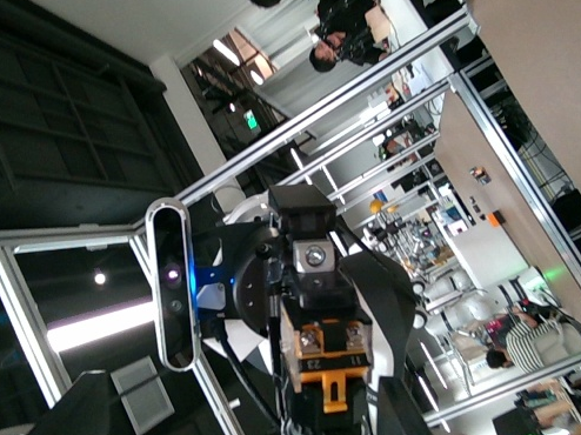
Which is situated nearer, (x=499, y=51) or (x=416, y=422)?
(x=416, y=422)

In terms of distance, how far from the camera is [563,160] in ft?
3.671

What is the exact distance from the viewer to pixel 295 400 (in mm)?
233

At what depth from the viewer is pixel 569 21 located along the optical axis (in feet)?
2.426

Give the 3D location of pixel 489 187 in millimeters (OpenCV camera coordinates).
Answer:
(1029, -155, 2376)

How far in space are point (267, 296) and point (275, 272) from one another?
0.103ft

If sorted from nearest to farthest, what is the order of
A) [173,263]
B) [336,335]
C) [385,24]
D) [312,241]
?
[336,335], [312,241], [173,263], [385,24]

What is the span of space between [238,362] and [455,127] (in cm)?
225.0

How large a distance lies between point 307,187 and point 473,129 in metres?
1.900

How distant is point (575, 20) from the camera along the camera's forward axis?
722 millimetres

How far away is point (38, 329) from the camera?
95.7cm

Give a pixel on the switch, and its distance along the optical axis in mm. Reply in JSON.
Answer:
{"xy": [326, 377], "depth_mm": 220}

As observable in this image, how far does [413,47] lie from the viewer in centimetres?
120.9

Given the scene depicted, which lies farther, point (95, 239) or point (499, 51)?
point (95, 239)

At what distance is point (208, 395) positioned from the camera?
1442 millimetres

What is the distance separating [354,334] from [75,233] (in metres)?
1.209

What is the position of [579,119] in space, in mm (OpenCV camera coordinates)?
(570, -194, 909)

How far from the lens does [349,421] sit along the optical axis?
0.748 feet
